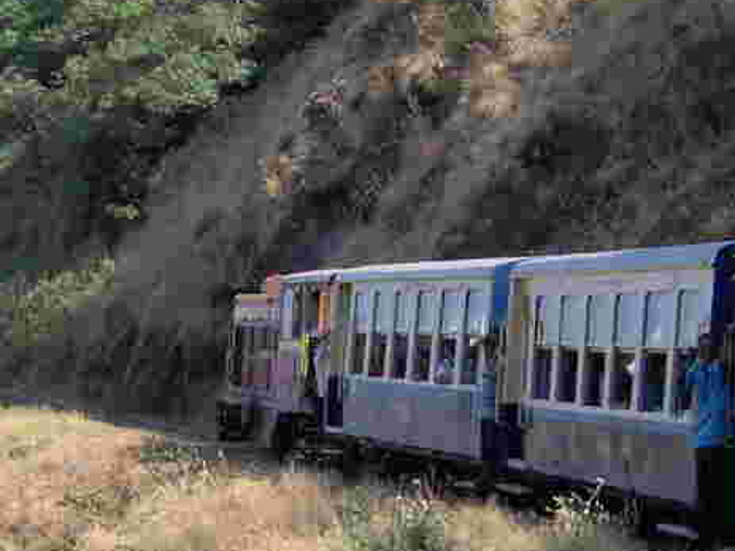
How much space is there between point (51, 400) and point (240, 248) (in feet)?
19.5

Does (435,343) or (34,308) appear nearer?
(435,343)

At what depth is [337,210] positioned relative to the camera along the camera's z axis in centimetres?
3859

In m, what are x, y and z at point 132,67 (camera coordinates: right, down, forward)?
(-6.19, -5.48, 46.45)

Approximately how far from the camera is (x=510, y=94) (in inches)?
1369

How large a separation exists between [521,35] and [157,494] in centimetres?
1748

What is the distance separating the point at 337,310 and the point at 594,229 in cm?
515

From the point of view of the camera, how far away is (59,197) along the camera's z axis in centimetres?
5506

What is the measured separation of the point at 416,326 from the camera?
22714 millimetres

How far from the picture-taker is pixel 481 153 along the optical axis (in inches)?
1322

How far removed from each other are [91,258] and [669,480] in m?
34.4

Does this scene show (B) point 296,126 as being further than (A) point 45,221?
No

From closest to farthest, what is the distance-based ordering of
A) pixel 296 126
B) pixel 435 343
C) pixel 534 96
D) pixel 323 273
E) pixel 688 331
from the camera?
pixel 688 331 → pixel 435 343 → pixel 323 273 → pixel 534 96 → pixel 296 126

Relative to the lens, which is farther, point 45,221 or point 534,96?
point 45,221

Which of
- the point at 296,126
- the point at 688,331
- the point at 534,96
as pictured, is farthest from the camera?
the point at 296,126

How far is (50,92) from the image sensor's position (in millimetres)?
52410

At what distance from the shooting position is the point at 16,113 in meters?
57.9

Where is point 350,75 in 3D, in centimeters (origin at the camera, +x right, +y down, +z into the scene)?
(-44, -464, 4175)

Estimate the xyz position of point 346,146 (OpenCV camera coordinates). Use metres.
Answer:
(-0.48, -2.83, 39.46)

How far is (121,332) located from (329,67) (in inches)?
323

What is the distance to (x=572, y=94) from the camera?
3211 cm

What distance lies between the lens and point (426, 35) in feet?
130

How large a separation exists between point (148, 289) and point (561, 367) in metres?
24.7
